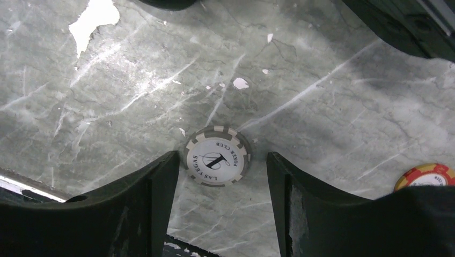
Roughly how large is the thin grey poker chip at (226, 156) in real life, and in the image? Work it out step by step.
Physical span ≈ 4.2 cm
Opposite edges: (184, 156), (250, 156)
Apparent span = 250 - 184 = 66 px
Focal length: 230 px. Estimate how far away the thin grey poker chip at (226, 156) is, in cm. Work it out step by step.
Distance = focal length × physical span / apparent span = 230 × 4.2 / 66 = 14.6 cm
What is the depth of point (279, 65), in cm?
12.7
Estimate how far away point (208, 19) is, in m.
0.117
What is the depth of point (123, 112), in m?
0.139
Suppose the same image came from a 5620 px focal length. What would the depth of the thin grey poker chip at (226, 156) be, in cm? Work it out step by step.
Distance = focal length × physical span / apparent span = 5620 × 4.2 / 66 = 357.6 cm
